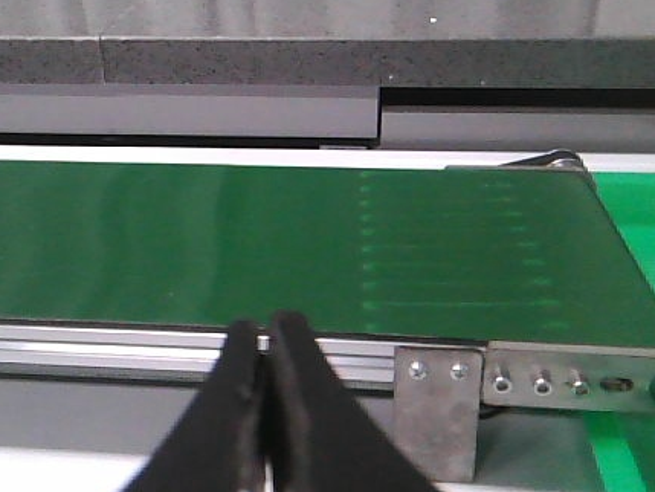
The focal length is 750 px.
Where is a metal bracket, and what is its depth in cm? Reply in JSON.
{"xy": [437, 378], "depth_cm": 28.9}
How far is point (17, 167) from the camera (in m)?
0.443
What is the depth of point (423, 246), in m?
0.348
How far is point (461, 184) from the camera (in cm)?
40.1
